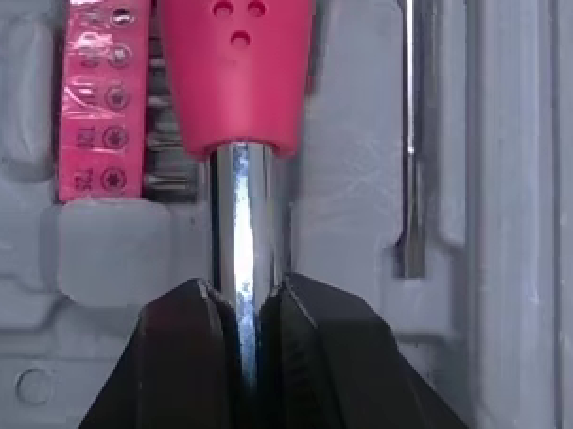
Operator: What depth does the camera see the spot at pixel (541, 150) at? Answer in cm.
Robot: About 14.9 cm.
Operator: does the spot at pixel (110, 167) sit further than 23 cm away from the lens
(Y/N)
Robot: N
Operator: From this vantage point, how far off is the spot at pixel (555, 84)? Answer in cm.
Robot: The depth is 15.0 cm.
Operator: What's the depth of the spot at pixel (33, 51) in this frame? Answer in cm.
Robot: Close to 13.6 cm.
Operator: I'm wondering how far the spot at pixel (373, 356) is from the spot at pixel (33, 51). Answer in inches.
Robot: About 3.7 in apart.
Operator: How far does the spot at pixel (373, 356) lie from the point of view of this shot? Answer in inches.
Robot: I'd estimate 2.9 in.
